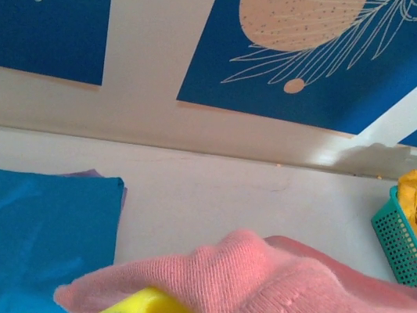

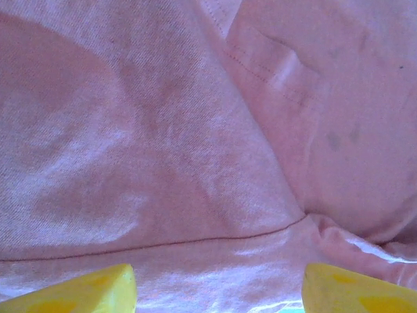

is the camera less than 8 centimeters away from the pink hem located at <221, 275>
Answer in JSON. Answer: {"value": false}
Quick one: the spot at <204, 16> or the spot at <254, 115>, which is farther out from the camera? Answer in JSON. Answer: {"value": "spot at <254, 115>"}
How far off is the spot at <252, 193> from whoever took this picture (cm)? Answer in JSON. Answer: {"value_cm": 19.9}
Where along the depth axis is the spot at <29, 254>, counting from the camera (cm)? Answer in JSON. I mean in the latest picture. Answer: {"value_cm": 15.2}
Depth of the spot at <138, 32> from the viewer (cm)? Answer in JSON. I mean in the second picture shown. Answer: {"value_cm": 15.4}
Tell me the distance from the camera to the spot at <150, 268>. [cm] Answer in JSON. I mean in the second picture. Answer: {"value_cm": 17.8}
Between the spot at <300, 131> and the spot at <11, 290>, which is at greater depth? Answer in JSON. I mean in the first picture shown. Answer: {"value": "spot at <300, 131>"}
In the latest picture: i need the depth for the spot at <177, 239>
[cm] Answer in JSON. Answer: {"value_cm": 18.5}
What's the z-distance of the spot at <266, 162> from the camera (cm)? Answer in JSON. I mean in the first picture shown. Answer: {"value_cm": 73.0}
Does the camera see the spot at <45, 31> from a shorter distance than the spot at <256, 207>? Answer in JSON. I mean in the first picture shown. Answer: {"value": true}
